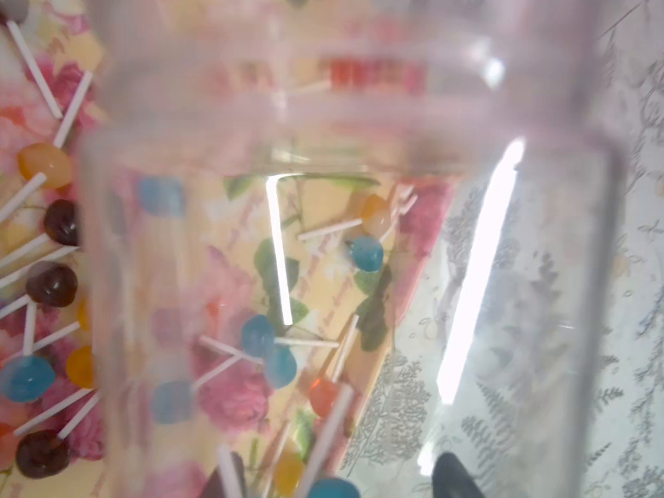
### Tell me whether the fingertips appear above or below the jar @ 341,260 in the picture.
below

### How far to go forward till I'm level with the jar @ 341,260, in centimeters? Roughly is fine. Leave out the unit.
8

